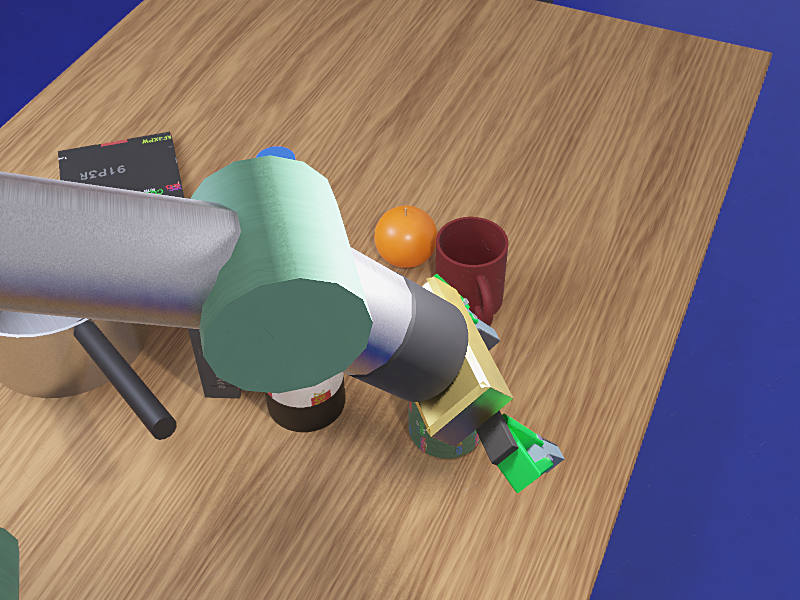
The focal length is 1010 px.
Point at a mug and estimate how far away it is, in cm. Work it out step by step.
Position in the image: (474, 250)
Endpoints: (435, 269), (505, 272)
Size in the image = √((505 − 435)² + (272 − 269)²) = 70 px
Physical size ≈ 7.0 cm
Distance from the camera = focal length × physical size / size in the image = 1010 × 7.0 / 70 = 101.0 cm
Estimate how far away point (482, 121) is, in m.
1.272
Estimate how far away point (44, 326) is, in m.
1.044
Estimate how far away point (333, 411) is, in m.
0.954
